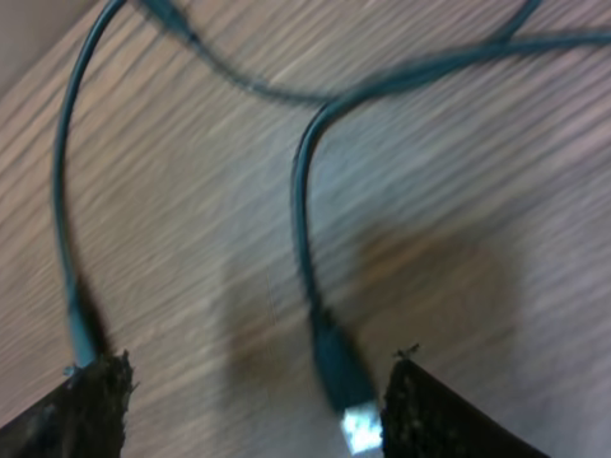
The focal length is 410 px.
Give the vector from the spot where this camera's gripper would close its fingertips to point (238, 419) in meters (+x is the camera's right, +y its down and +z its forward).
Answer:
(-0.015, 0.038, 0.061)

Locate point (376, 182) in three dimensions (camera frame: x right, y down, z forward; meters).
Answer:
(0.024, -0.016, 0.148)

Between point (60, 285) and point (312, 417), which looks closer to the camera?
point (312, 417)

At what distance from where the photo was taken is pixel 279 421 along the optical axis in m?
0.152

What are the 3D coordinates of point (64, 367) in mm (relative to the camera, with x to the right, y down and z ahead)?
(-106, 61, 170)

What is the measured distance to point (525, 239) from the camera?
0.458ft

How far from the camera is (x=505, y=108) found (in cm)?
14.1

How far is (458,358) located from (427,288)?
25 mm

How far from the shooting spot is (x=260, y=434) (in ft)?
0.504

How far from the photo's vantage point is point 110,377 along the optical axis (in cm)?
7.9

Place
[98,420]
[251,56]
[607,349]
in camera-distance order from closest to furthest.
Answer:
1. [98,420]
2. [607,349]
3. [251,56]

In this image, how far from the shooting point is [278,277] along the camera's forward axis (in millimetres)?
154

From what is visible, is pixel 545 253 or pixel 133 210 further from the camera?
pixel 133 210

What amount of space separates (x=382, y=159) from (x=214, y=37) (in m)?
0.083

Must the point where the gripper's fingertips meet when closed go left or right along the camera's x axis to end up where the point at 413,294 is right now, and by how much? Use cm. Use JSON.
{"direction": "right", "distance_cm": 4.6}

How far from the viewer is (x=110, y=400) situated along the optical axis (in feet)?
0.258

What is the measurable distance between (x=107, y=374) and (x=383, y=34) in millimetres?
138

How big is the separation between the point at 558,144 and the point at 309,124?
0.080 m

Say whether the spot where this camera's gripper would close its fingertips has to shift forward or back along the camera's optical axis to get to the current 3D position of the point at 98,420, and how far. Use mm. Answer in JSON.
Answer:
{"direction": "back", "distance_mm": 21}

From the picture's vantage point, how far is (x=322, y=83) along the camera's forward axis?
0.501 feet

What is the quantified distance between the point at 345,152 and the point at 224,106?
0.051 metres

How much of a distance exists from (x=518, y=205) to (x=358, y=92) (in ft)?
0.214

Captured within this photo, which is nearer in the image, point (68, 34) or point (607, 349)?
point (607, 349)

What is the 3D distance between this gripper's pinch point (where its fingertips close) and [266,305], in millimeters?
60

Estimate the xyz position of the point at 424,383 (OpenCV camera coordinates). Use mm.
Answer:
(22, 29, 81)

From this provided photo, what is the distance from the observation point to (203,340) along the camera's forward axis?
6.25 inches

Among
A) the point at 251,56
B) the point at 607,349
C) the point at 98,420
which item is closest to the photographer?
the point at 98,420
